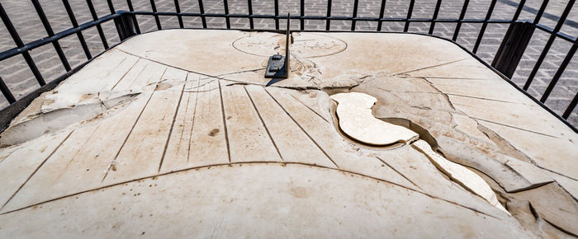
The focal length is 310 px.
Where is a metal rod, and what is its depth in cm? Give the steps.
Position in the image: (559, 72)
Edges: (542, 102), (577, 42)
Apparent span = sqrt((577 - 542)^2 + (102 - 42)^2) = 69 px
Physical span: about 20.3 cm
Distance from the camera = focal length * physical span / apparent span = 310 * 20.3 / 69 = 91.2 cm
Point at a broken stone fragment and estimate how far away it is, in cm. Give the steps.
Position in the image: (460, 175)
Edges: (414, 142), (509, 212)
Apparent span = sqrt((509 - 414)^2 + (212 - 142)^2) = 118 px
Physical span: about 22.6 cm
Distance from the camera = focal length * physical span / apparent span = 310 * 22.6 / 118 = 59.4 cm
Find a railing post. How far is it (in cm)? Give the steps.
Position in the image: (513, 48)
Edges: (500, 72), (526, 22)
Apparent span = sqrt((526 - 500)^2 + (72 - 22)^2) = 56 px
Physical span: about 19.7 cm
Distance from the camera = focal length * physical span / apparent span = 310 * 19.7 / 56 = 109.1 cm
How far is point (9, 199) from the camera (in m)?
0.534
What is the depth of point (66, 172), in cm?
57.6
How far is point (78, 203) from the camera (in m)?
0.526
